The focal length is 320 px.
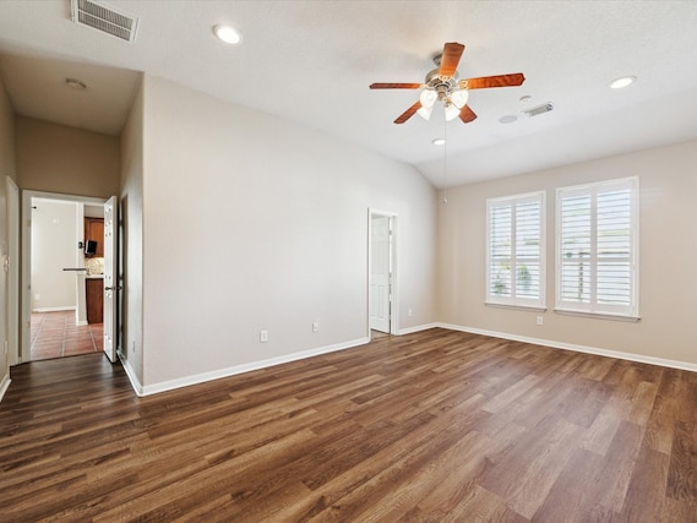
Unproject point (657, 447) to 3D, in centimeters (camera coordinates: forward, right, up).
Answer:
(222, 222, -134)

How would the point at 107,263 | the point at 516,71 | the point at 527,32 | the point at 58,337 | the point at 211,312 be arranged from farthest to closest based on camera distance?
the point at 58,337 → the point at 107,263 → the point at 211,312 → the point at 516,71 → the point at 527,32

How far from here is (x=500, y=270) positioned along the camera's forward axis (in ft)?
18.5

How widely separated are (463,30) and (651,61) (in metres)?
1.80

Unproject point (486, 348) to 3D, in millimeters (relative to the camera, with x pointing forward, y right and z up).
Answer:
(4853, 2141, -1341)

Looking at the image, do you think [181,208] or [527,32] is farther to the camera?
[181,208]

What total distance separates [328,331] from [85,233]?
7.09m

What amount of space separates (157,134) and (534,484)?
420 centimetres

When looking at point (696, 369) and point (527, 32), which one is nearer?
point (527, 32)

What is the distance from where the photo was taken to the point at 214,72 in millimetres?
3137

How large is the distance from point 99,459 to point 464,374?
3.39m

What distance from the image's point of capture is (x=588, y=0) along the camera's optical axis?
2113 mm

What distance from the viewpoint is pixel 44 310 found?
332 inches

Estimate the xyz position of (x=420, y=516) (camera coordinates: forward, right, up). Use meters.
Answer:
(1.64, 0.38, -1.32)

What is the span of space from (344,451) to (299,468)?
13.3 inches

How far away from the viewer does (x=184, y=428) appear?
2.54 meters

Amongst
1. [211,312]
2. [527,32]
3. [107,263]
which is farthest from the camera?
[107,263]

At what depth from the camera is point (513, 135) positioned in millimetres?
4479

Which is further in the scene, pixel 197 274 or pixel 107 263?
pixel 107 263

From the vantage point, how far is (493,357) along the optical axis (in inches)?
173

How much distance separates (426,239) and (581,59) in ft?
12.6

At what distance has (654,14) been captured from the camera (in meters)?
2.19

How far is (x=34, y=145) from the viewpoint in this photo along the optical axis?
13.7 feet
